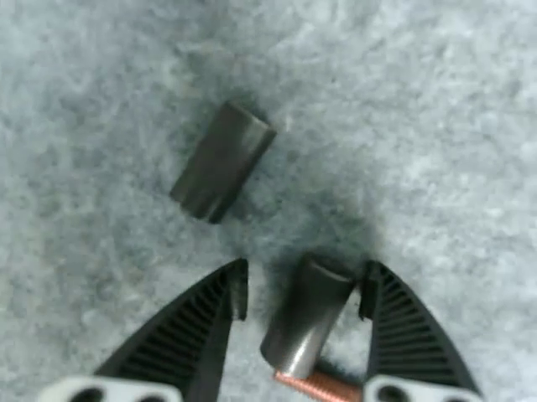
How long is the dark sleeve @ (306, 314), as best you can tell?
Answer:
1.4in
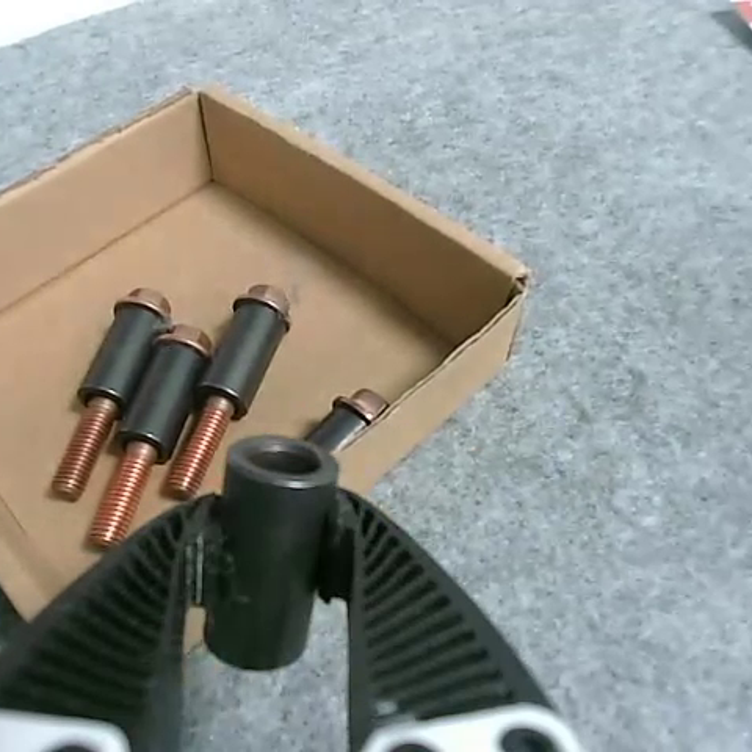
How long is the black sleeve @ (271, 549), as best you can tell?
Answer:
1.6in
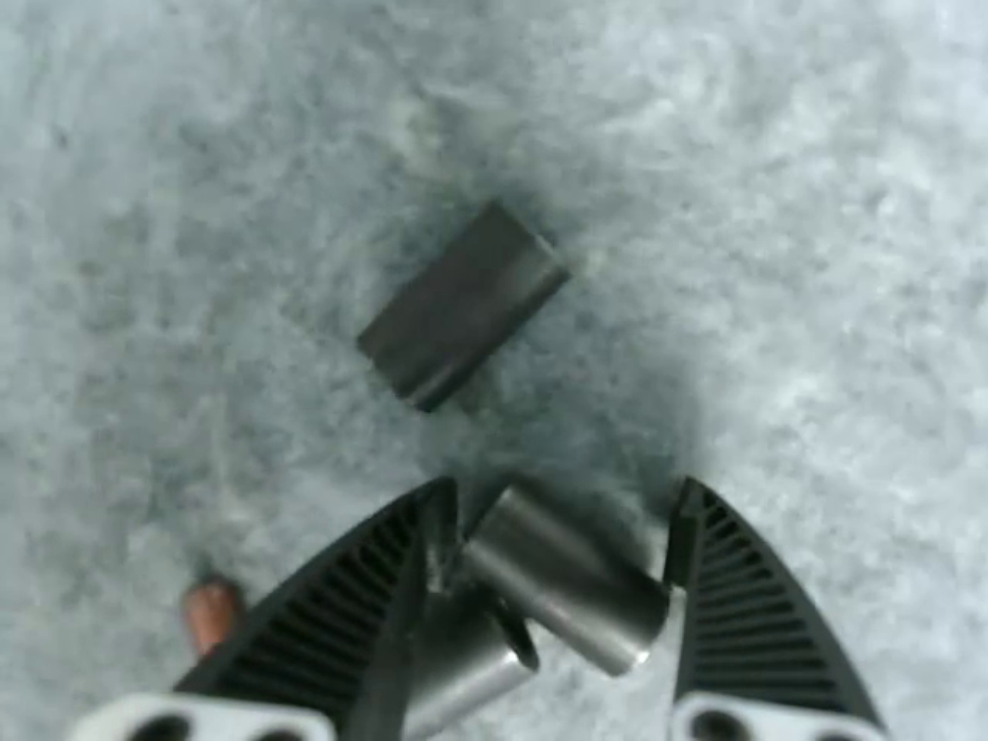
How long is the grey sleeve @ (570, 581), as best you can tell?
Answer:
1.2in
